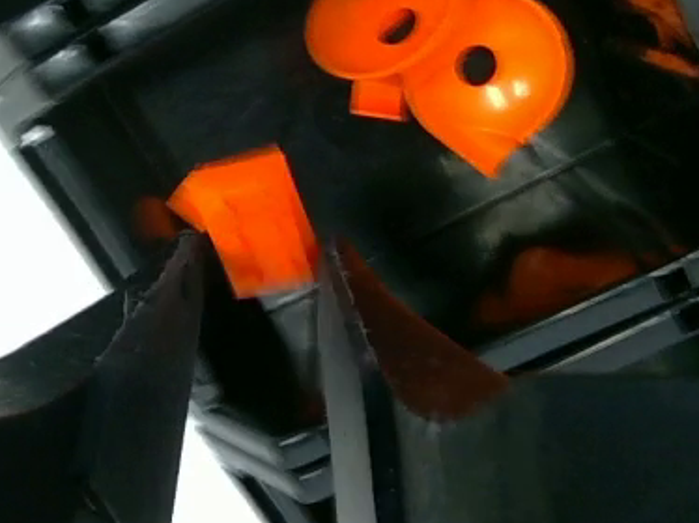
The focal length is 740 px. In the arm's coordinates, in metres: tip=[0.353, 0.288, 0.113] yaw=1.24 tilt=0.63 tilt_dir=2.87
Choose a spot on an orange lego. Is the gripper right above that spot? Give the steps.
Orange lego: pixel (242, 200)
Spot straight below the gripper: (258, 246)
Error right in the picture: about -0.004 m
Error up in the picture: about 0.010 m
Picture right, in the arm's axes = (cos(yaw), sin(yaw)) = (cos(1.24), sin(1.24)) = (0.325, 0.946)
Picture up, in the arm's axes = (-sin(yaw), cos(yaw)) = (-0.946, 0.325)
Move = error right * picture right + error up * picture up = -0.004 * (0.325, 0.946) + 0.010 * (-0.946, 0.325) = (-0.011, -0.001) m
Target = tip + move = (0.353, 0.288) + (-0.011, -0.001) = (0.342, 0.287) m
Distance to move = sqrt((-0.011)^2 + (-0.001)^2) = 0.011 m
Lined up (within 0.02 m)? 0.011 < 0.02, so yes
